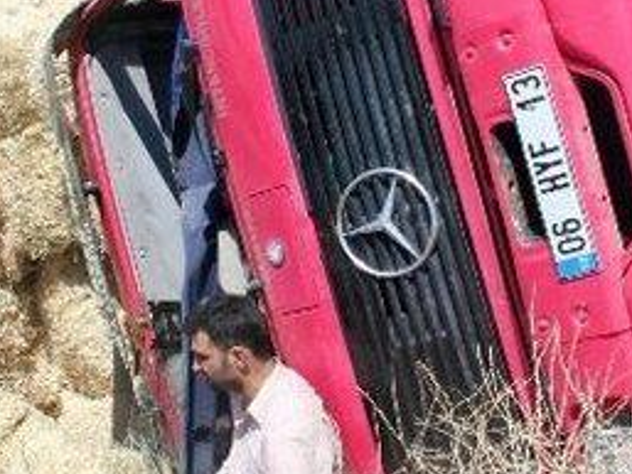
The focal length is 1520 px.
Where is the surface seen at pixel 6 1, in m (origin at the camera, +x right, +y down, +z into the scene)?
(-1.35, -1.03, 6.73)

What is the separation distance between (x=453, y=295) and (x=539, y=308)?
0.24 meters

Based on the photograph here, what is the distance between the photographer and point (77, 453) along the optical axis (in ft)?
20.3

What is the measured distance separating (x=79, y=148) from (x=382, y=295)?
189 centimetres

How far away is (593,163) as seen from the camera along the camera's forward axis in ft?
12.1

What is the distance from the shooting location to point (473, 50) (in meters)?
3.83

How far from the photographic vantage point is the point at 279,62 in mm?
4186

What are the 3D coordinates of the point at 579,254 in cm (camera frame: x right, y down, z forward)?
(65, 4, 370)

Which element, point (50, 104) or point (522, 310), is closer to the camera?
point (522, 310)

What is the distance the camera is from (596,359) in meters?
3.70

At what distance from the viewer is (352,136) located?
4.06 meters

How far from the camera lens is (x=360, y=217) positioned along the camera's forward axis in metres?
4.05

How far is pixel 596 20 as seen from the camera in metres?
3.66

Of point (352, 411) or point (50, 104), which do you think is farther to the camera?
point (50, 104)

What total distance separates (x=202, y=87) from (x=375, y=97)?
674 millimetres

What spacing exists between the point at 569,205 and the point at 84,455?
3076 mm

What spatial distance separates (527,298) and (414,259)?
1.09 feet

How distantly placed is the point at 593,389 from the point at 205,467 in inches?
65.6

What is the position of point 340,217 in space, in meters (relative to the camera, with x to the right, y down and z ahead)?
(0.07, -0.05, 4.07)

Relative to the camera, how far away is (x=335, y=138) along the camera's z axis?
4088mm

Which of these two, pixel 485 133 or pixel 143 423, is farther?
pixel 143 423
